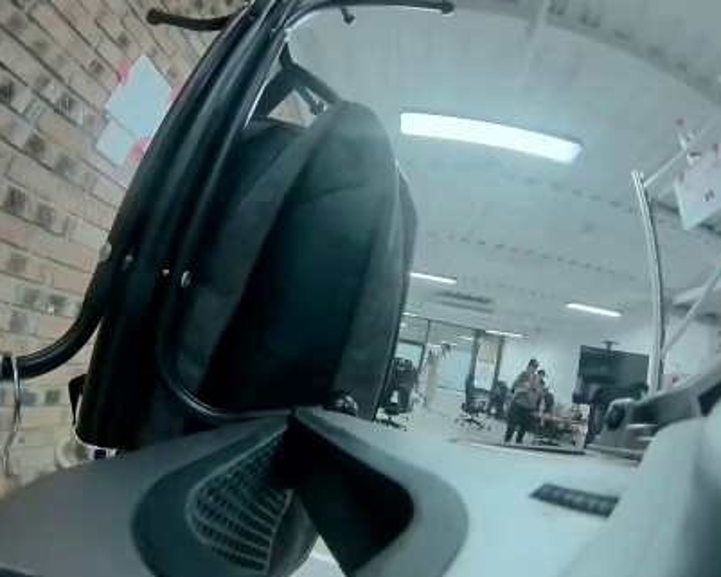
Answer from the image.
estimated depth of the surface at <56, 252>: 14 inches
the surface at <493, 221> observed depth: 121 inches
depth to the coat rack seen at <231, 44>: 6 inches
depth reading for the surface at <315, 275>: 6 inches
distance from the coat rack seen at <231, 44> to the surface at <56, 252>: 23 inches
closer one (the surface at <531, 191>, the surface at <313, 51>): the surface at <313, 51>
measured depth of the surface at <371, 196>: 7 inches
